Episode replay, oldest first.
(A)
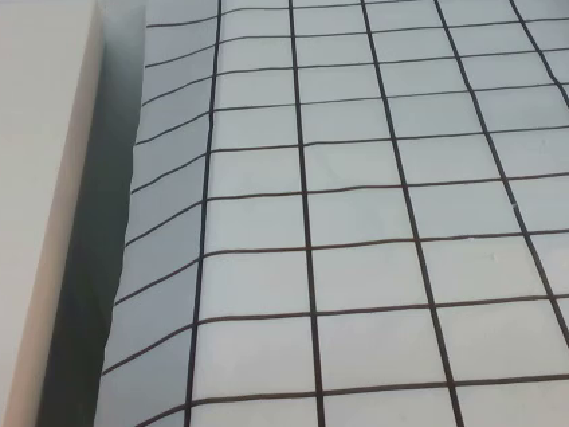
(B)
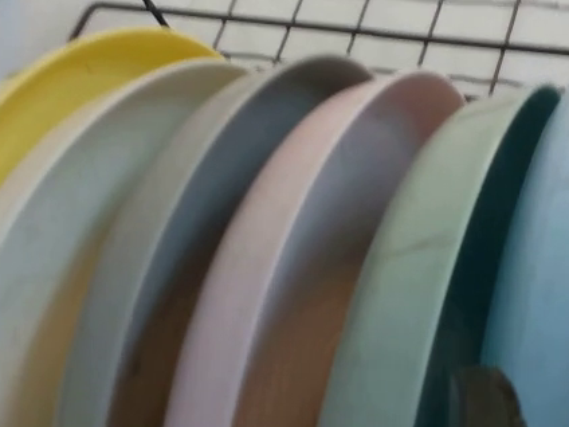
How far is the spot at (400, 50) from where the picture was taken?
0.491 m.
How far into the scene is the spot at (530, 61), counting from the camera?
0.457 m.
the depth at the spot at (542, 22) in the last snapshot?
0.473 m.
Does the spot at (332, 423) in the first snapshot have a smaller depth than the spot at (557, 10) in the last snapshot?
Yep.
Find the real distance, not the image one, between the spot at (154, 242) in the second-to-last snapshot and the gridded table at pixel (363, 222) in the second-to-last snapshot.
0.105 m.
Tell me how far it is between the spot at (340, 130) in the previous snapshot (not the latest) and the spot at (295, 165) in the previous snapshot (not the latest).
0.041 m.
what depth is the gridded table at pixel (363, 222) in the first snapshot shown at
0.410 m.
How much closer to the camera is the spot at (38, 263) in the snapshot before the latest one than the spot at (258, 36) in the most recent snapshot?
0.122 m.
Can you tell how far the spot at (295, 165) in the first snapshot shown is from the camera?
0.446 m.
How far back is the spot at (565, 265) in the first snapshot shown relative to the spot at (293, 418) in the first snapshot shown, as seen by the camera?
0.056 m.
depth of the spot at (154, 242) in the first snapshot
0.416 m.
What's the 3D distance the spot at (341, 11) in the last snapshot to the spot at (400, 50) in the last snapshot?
0.057 m.
